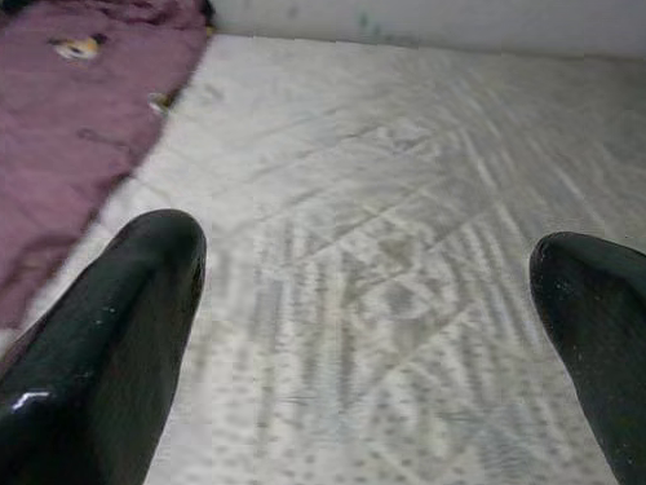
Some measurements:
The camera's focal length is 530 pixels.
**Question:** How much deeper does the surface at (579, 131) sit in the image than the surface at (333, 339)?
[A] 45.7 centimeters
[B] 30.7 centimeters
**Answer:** [A] 45.7 centimeters

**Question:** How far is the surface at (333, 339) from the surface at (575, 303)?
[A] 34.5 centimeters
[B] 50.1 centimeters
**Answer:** [B] 50.1 centimeters

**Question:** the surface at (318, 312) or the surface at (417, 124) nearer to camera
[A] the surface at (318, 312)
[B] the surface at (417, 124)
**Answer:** [A] the surface at (318, 312)

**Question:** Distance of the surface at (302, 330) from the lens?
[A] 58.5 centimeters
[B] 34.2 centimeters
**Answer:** [A] 58.5 centimeters

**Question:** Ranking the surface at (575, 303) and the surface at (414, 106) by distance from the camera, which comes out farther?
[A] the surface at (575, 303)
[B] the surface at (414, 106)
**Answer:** [B] the surface at (414, 106)

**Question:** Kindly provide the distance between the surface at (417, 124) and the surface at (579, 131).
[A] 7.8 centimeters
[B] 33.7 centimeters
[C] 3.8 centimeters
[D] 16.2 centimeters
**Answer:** [B] 33.7 centimeters

